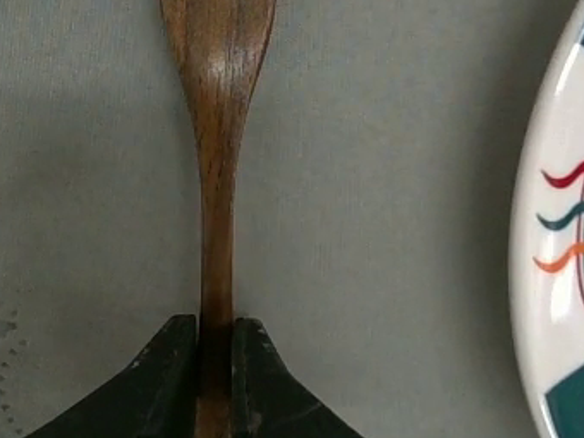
Question: Estimate depth: the point at (x=402, y=174).
Answer: 147 mm.

Question: Need depth of the point at (x=421, y=255) from the camera.
Answer: 150 mm.

Question: does the point at (x=213, y=399) exceed 77 mm in distance from the camera
Answer yes or no.
Answer: Yes.

Question: Checking: how far is the point at (x=399, y=43) from my camera right now?
Answer: 143 mm.

Question: What's the distance to the point at (x=533, y=152) from the camera position?
Answer: 128 mm.

Question: How far does the camera sit from the point at (x=406, y=66)?
Answer: 143 mm.

Question: Please report the distance between the lens and the point at (x=265, y=282).
Answer: 150 mm.

